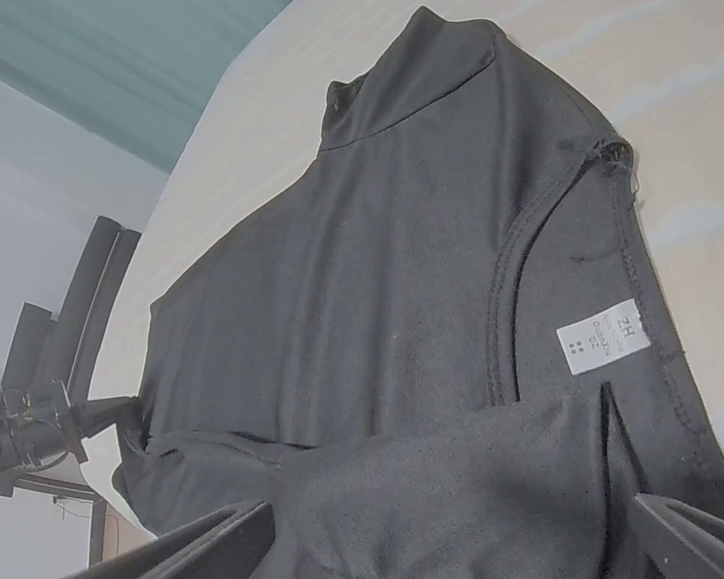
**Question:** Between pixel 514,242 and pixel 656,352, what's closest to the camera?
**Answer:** When pixel 514,242 and pixel 656,352 are compared by distance to the camera, the closer is pixel 656,352.

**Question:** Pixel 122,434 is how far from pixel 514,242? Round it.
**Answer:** Pixel 514,242 and pixel 122,434 sit about 52 centimetres from each other.

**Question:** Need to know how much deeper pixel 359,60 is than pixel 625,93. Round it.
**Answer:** Behind pixel 625,93, at a greater camera distance, sits pixel 359,60, by 26 centimetres.

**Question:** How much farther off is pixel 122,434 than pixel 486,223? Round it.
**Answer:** Relative to pixel 486,223, pixel 122,434 is further back by 26 centimetres.

